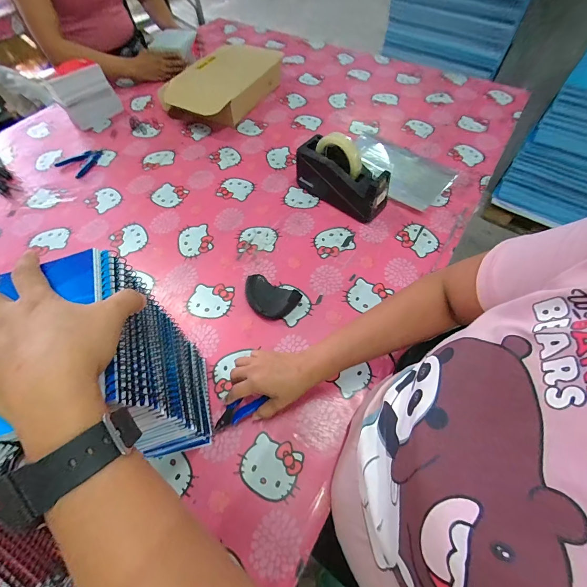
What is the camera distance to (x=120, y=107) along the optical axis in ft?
2.918

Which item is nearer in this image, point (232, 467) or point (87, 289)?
point (87, 289)

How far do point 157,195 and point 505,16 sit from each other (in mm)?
1659

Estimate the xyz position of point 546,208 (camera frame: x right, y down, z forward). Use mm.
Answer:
(1328, -446, 1589)

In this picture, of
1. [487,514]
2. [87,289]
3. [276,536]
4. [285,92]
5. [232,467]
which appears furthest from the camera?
[285,92]

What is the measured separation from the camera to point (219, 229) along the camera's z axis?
0.657 metres

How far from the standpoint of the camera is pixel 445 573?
17.0cm

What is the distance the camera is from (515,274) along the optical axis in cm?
27.9

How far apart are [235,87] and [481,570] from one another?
3.592 ft

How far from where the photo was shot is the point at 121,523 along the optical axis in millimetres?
147

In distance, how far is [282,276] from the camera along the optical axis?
58.4 cm

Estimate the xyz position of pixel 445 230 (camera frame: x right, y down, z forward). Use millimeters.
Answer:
(322, -133, 639)

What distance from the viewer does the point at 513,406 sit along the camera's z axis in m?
0.198

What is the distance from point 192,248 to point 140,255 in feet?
0.341

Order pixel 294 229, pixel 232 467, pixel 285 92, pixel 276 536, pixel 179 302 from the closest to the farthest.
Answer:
pixel 276 536 → pixel 232 467 → pixel 179 302 → pixel 294 229 → pixel 285 92

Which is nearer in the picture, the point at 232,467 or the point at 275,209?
the point at 232,467

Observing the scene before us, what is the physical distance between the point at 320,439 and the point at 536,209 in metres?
1.842

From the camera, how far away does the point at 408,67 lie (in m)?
1.020

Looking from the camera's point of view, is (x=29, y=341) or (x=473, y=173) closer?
(x=29, y=341)

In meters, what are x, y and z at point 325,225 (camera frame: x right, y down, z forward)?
(0.068, -0.144, 0.645)

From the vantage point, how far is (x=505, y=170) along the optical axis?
1.553 m

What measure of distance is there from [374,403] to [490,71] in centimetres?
183.6

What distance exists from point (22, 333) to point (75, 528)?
116 mm
